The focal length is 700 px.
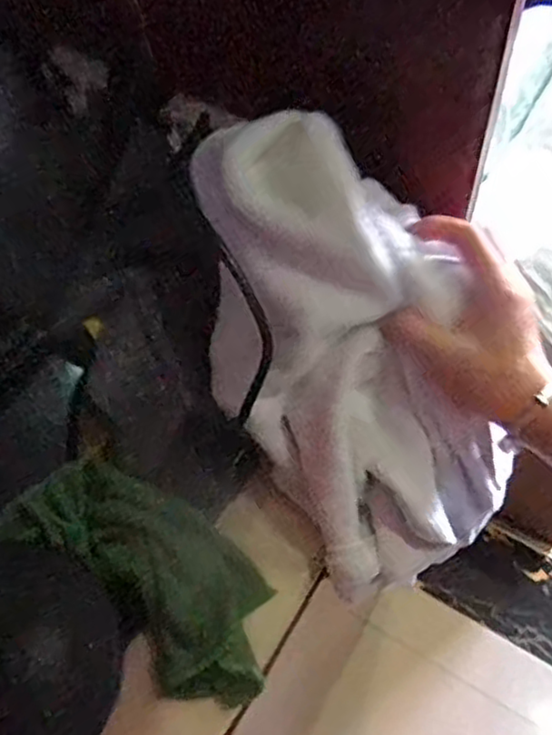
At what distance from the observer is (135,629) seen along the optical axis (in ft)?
1.492

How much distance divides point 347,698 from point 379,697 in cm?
5.5

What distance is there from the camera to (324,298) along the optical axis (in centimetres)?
41.4

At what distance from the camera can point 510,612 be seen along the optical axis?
1.222m

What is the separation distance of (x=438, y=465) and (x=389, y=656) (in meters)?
0.874

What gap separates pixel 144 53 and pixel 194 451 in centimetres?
28.3

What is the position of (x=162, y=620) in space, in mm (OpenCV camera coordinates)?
(-73, 163, 452)

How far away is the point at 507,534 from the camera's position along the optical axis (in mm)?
1266

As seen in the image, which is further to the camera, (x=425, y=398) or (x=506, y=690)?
(x=506, y=690)

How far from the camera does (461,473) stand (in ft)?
1.545

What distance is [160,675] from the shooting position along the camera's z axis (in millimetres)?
449

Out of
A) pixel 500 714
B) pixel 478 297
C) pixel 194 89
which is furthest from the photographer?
pixel 500 714

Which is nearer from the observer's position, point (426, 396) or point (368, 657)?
point (426, 396)

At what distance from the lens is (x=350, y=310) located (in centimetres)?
41.7

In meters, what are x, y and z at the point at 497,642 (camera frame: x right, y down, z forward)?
(0.386, 0.479, 1.187)

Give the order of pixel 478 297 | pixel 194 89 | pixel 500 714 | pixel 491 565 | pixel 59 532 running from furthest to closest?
pixel 491 565 > pixel 500 714 > pixel 194 89 > pixel 59 532 > pixel 478 297

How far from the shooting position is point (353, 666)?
1208mm

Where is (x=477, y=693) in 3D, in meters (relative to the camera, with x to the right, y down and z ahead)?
(0.340, 0.552, 1.156)

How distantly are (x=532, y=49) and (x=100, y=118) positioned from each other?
756mm

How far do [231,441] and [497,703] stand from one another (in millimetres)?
916

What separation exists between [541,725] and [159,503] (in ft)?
3.161

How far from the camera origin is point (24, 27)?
498 mm
